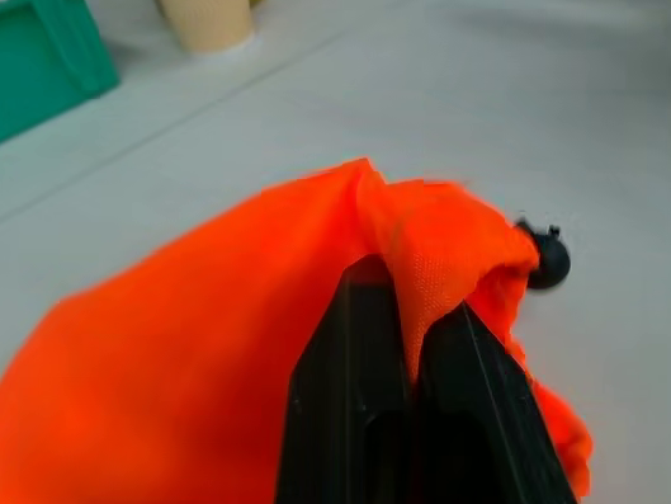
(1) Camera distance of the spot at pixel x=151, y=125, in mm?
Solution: I'd estimate 308mm.
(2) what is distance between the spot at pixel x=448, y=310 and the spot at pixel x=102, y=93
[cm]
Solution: ~35.3cm
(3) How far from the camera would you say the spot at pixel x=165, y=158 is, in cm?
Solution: Somewhere near 27.9cm.
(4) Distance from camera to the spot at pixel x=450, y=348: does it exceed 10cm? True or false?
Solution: false
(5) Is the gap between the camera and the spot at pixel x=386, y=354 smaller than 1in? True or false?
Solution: false
